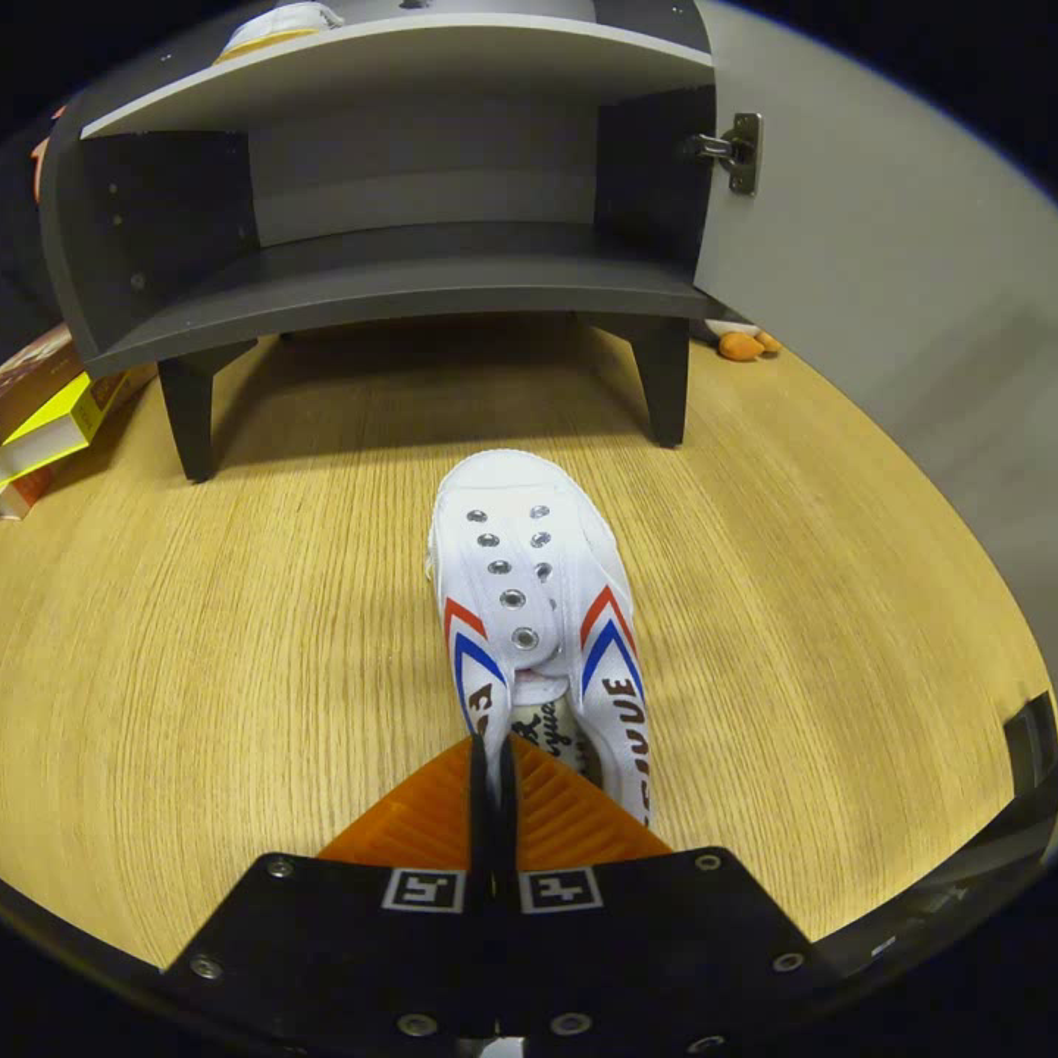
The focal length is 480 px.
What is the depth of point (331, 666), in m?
0.185
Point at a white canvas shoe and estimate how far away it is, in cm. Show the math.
Position in the image: (525, 570)
Edge pixels: (452, 665), (631, 622)
Span in pixels = sqrt((631 - 452)^2 + (665 - 622)^2) = 184 px
Real span: about 5.8 cm
Distance from the camera = focal length * real span / span in pixels = 480 * 5.8 / 184 = 15.1 cm
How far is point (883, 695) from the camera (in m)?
0.171
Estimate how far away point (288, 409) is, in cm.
31.1
